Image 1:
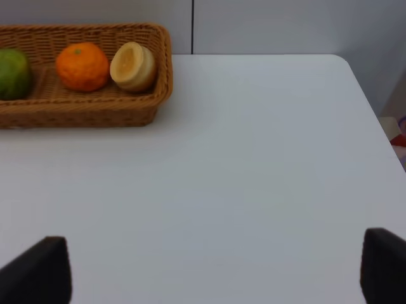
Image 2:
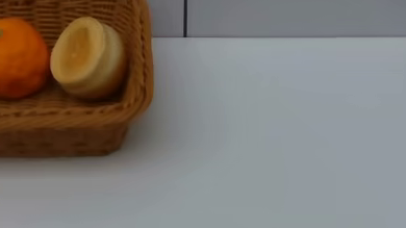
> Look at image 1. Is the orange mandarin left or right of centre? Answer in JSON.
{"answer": "left"}
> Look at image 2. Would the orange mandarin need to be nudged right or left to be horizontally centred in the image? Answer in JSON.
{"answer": "right"}
